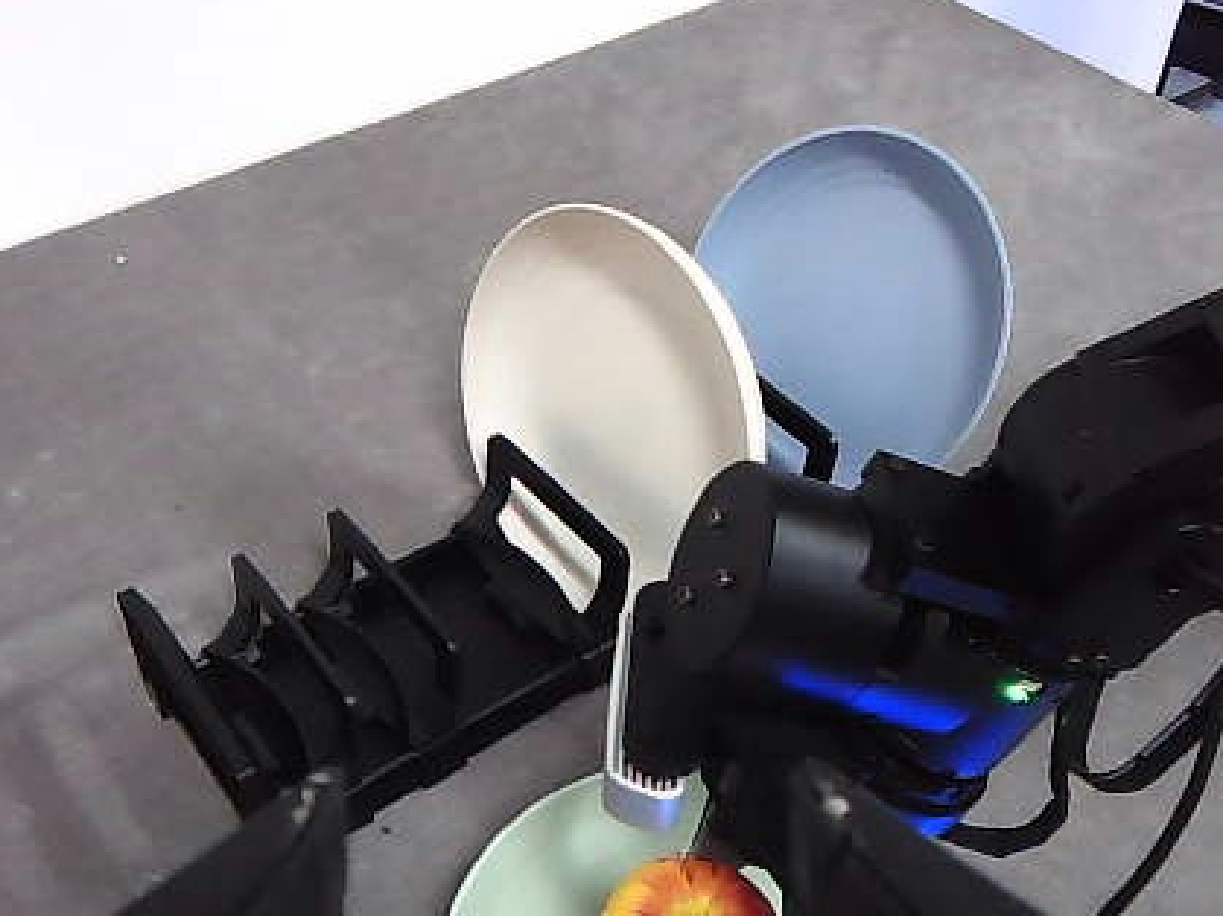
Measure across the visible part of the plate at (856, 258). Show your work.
Physical span ≈ 18.1 cm
Edges: (795, 143), (958, 443)
Span in pixels = √((958 - 795)² + (443 - 143)²) = 341 px
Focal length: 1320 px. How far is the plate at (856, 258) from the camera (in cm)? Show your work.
Distance from the camera = focal length · physical span / span in pixels = 1320 · 18.1 / 341 = 70.1 cm
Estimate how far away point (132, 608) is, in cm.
57.6
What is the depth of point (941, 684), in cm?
36.3
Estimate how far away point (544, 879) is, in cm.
56.0
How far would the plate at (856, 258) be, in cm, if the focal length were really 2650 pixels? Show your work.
Distance from the camera = focal length · physical span / span in pixels = 2650 · 18.1 / 341 = 140.7 cm
